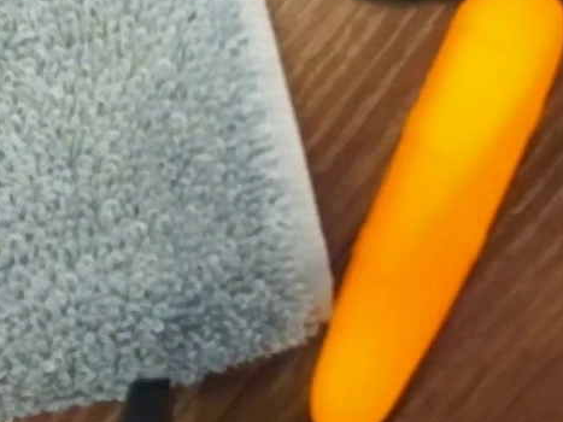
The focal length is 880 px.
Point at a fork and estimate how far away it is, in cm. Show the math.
Position in the image: (439, 200)
Edge pixels: (364, 224), (468, 271)
Apparent span = sqrt((468 - 364)^2 + (271 - 224)^2) = 114 px
Physical span ≈ 2.1 cm
Depth = focal length * physical span / apparent span = 880 * 2.1 / 114 = 16.2 cm
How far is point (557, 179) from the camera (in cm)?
17.2
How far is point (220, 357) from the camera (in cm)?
16.5
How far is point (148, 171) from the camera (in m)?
0.156
